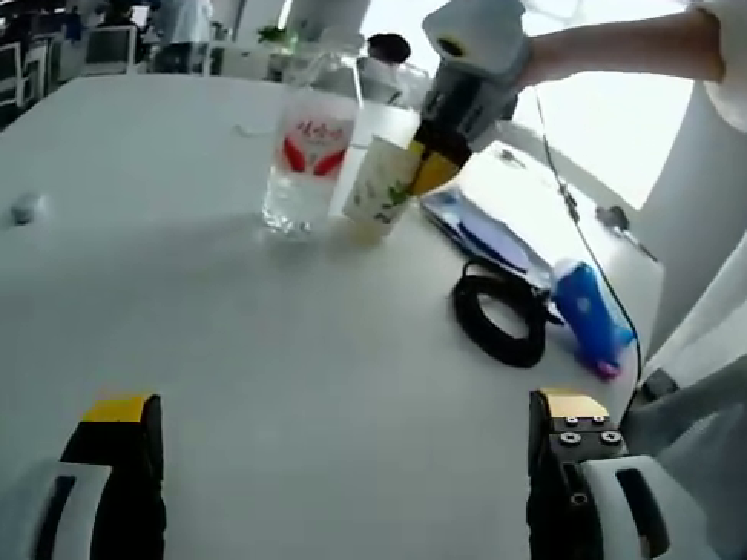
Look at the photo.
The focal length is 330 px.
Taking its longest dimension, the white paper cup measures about 85 millimeters.
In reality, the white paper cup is 52 millimeters wide.
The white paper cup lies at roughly 290 millimeters from the camera.
